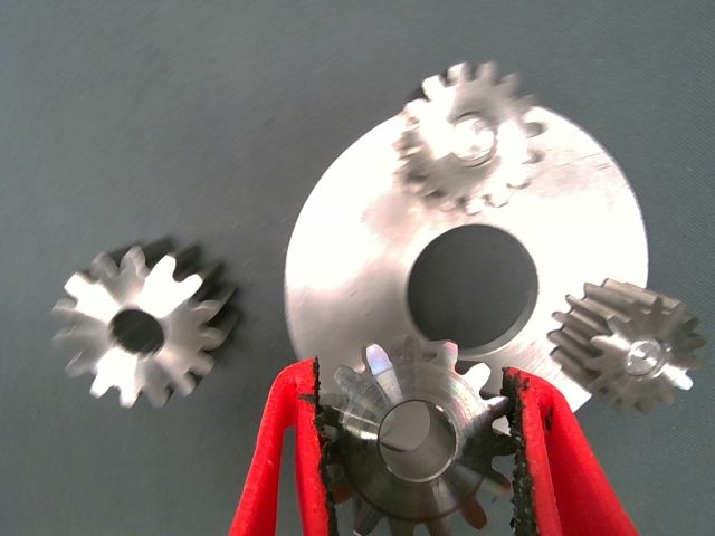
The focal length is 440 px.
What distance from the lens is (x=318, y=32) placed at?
145mm

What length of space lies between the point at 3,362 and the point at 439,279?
0.167 m

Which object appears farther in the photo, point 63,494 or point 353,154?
point 63,494

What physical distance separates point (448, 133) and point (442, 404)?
76mm

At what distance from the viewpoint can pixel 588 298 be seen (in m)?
0.164

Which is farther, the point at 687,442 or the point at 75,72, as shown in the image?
the point at 687,442

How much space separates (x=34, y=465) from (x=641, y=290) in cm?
23.9

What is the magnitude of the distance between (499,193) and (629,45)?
3.38 inches

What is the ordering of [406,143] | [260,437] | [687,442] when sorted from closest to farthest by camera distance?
[260,437]
[406,143]
[687,442]

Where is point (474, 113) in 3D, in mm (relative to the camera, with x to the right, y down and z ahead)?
(30, -44, 120)

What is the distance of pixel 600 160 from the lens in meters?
0.161

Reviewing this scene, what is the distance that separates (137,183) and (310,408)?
11.4cm

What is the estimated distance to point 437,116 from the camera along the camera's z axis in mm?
121

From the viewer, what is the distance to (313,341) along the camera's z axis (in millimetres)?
165

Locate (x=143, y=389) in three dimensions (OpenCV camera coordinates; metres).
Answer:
(-0.070, 0.037, 0.138)

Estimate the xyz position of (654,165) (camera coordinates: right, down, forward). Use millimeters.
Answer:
(111, -41, 166)

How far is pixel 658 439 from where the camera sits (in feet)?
0.650

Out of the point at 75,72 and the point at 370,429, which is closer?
the point at 370,429

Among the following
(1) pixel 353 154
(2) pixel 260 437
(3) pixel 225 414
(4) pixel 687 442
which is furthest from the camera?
(4) pixel 687 442

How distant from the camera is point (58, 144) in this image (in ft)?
0.479

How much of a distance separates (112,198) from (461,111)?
121mm

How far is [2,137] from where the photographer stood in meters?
0.144

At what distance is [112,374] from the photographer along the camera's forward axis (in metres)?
0.136
